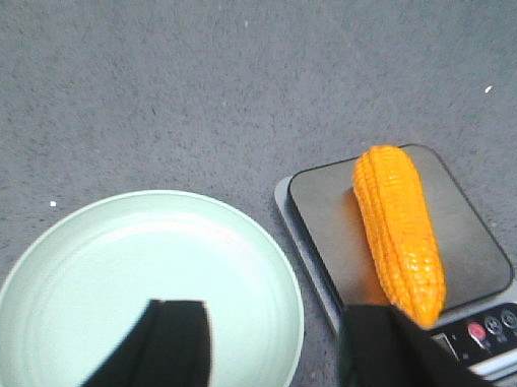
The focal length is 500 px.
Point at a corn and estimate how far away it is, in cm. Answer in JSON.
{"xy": [388, 188], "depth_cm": 34.0}
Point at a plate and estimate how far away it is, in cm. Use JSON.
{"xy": [80, 286], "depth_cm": 35.2}
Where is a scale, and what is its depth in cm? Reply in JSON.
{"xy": [492, 327], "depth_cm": 35.2}
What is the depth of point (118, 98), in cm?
46.7
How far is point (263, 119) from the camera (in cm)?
47.2
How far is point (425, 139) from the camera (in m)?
0.48
